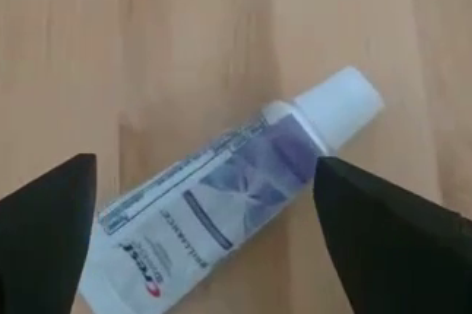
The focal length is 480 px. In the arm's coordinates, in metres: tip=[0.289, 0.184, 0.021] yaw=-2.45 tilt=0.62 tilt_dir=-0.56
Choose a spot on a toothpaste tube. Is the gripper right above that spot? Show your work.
Toothpaste tube: at (221, 200)
Going straight down, the gripper lands at: (223, 176)
Offset right in the image: about -0.002 m
Offset up in the image: about -0.007 m
Image right, in the arm's axes = (cos(yaw), sin(yaw)) = (cos(-2.45), sin(-2.45)) = (-0.770, -0.638)
Image up, in the arm's axes = (-sin(yaw), cos(yaw)) = (0.638, -0.770)
Move = offset right * image right + offset up * image up = -0.002 * (-0.770, -0.638) + (-0.007) * (0.638, -0.770) = (-0.003, 0.007) m
Goal = tip + move = (0.289, 0.184) + (-0.003, 0.007) = (0.286, 0.191) m
Distance to move = sqrt((-0.003)^2 + 0.007^2) = 0.008 m
Lined up (within 0.02 m)? 0.008 < 0.02, so yes
